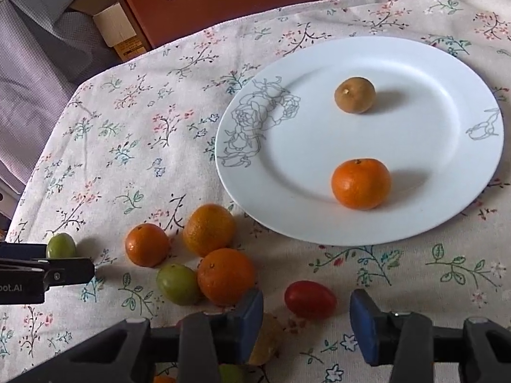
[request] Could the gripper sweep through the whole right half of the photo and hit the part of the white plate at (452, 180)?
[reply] yes
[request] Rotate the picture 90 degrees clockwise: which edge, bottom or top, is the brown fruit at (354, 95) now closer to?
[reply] bottom
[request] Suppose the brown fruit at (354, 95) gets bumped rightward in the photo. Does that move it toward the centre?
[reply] no
